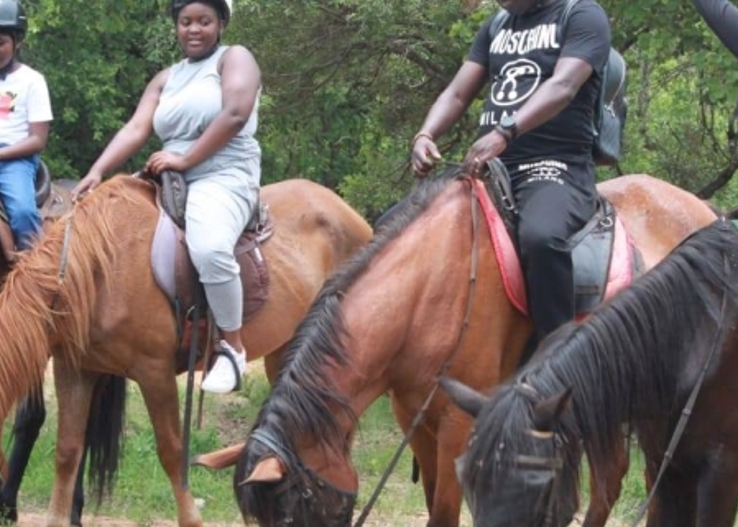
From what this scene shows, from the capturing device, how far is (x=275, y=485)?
19.4ft

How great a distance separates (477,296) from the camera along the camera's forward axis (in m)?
6.58

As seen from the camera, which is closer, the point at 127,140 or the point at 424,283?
the point at 424,283

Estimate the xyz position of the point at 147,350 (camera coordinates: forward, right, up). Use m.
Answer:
(8.37, -1.21, -0.48)

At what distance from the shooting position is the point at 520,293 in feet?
21.8

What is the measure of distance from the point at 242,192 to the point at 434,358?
91.7 inches

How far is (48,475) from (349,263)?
15.0 ft

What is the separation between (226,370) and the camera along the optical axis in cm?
839

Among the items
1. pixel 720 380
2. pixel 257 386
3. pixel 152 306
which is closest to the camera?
pixel 720 380

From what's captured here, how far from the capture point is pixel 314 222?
9.31 m

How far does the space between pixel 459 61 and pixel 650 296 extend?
1080 cm

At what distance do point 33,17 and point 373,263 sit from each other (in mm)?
16357

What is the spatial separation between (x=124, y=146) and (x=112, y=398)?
5.11ft

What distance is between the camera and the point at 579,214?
6.71m

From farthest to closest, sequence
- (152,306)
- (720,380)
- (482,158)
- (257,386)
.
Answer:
(257,386) > (152,306) > (482,158) > (720,380)

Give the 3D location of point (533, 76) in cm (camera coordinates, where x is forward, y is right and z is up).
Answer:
(677, 73, 83)

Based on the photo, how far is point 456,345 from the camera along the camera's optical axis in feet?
21.5

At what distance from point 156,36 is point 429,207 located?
667 inches

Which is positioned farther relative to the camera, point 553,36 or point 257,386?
point 257,386

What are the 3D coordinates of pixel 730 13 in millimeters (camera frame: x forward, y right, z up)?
(6032, 1422, 983)

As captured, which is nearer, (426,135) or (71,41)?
(426,135)

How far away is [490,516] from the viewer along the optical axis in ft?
17.0

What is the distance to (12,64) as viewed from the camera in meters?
9.44
